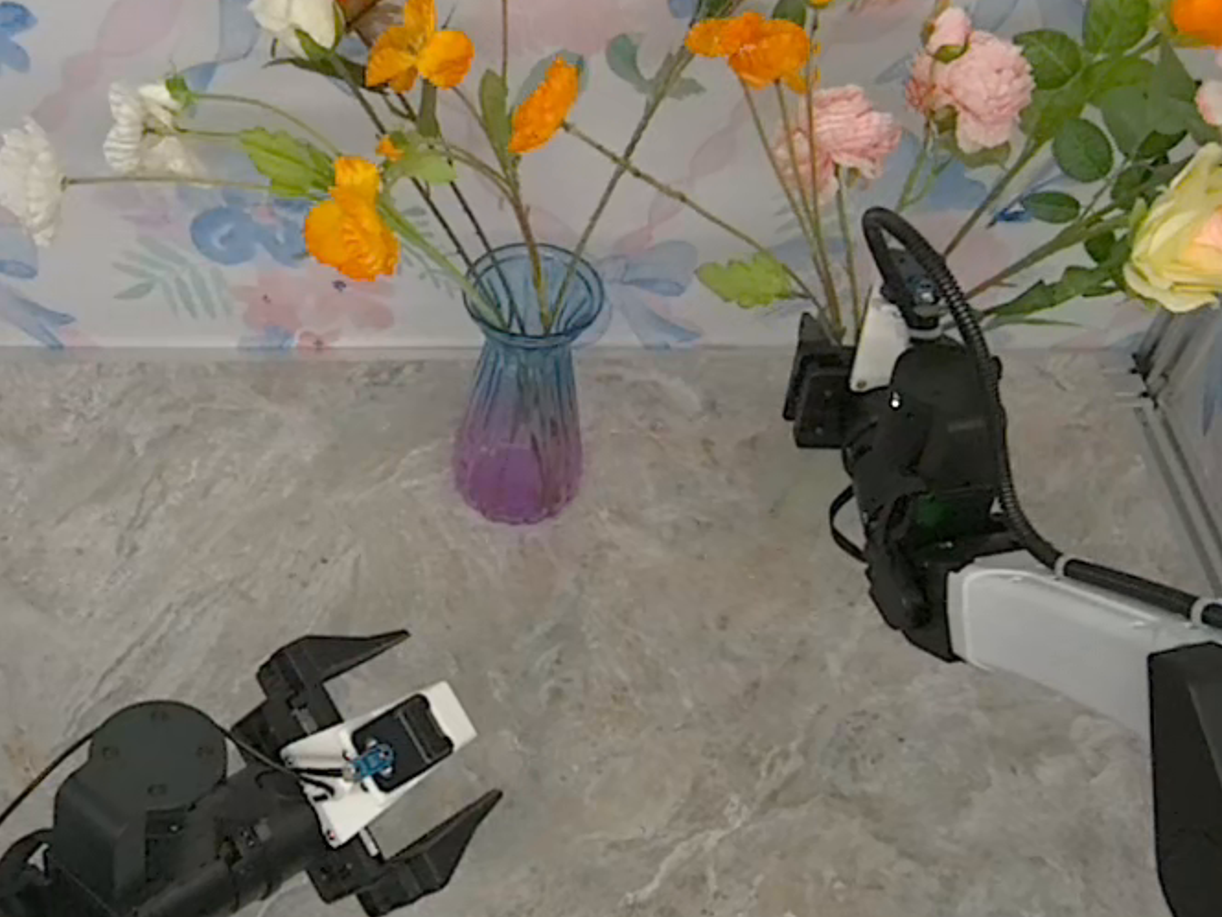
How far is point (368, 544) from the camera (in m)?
1.107
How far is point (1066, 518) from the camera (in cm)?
113.4
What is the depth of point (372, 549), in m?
1.106
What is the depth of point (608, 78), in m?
1.058
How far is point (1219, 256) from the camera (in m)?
0.651
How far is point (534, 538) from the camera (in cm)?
110.9
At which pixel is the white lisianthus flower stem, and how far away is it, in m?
(159, 127), 0.813 m
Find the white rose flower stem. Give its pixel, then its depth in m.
(297, 0), 0.838 m
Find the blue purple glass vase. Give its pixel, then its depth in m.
(518, 461), 1.083 m
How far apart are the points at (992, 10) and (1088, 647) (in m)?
0.582
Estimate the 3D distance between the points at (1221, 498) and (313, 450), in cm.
78.8
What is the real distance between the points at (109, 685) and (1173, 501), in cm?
88.8
